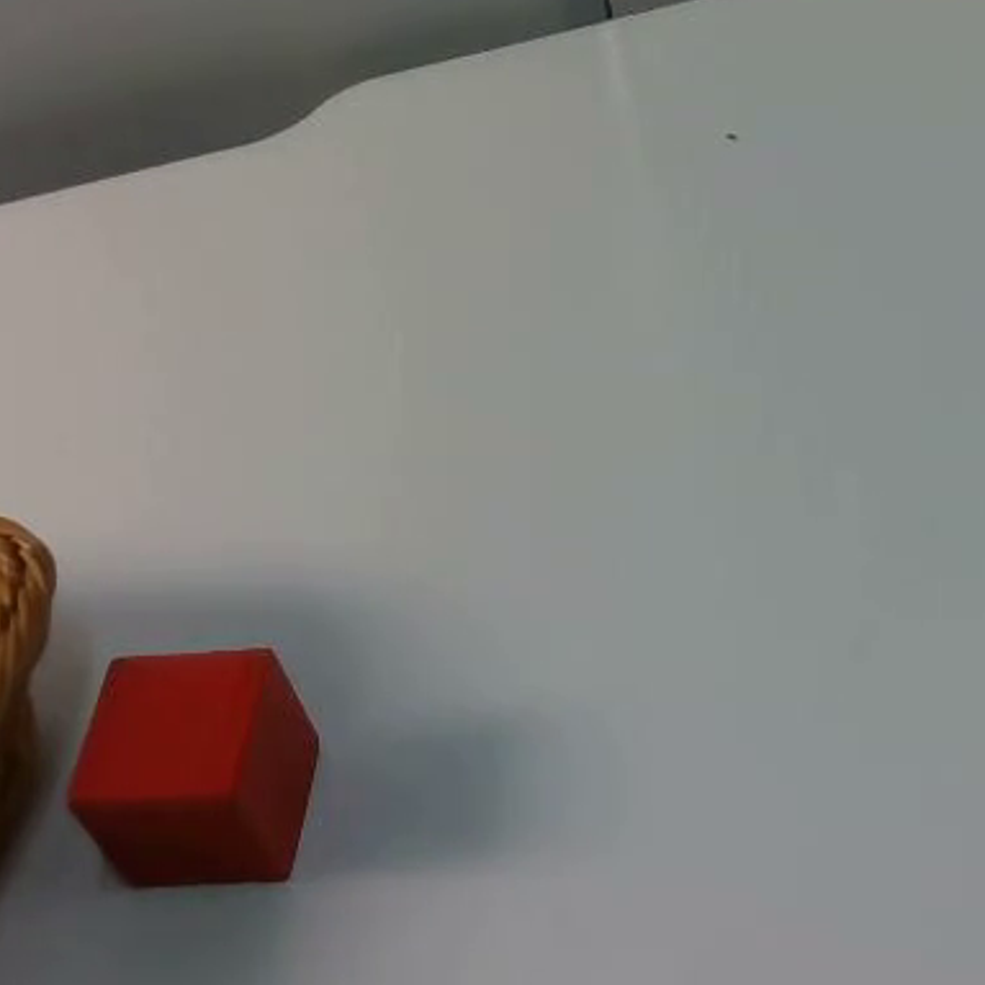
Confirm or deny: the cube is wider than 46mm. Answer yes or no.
yes
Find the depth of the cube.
433mm
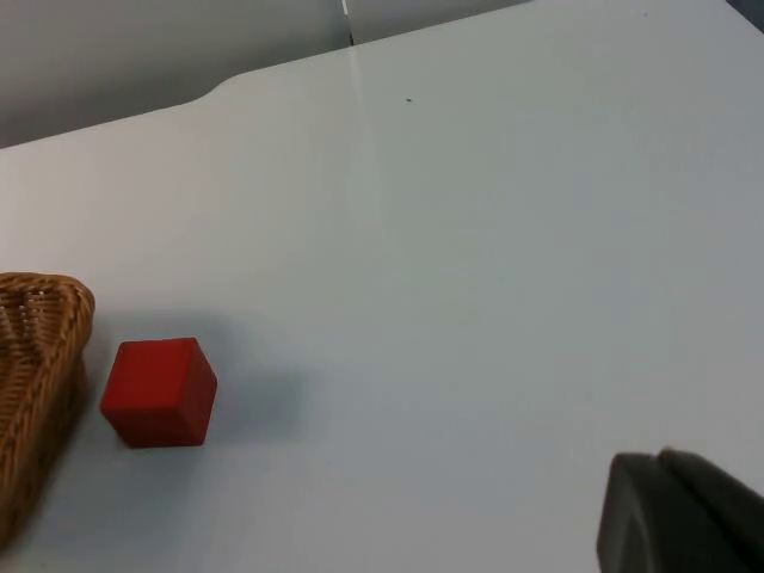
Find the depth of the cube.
433mm
